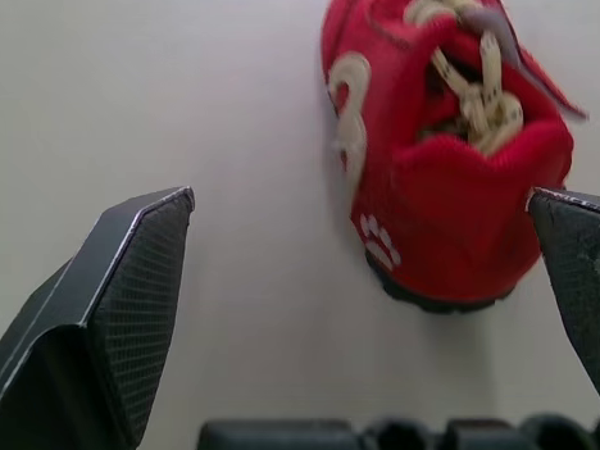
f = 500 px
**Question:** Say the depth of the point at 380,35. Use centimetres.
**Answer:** approximately 14.5 cm

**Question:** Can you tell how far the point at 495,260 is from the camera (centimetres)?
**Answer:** approximately 12.0 cm

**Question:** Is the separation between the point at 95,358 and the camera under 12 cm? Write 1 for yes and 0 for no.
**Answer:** 1

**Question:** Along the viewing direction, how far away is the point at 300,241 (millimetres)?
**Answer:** approximately 168 mm

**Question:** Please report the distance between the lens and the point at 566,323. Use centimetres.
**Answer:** approximately 8.7 cm

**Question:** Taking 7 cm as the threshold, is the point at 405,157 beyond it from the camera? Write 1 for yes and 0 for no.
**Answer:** 1

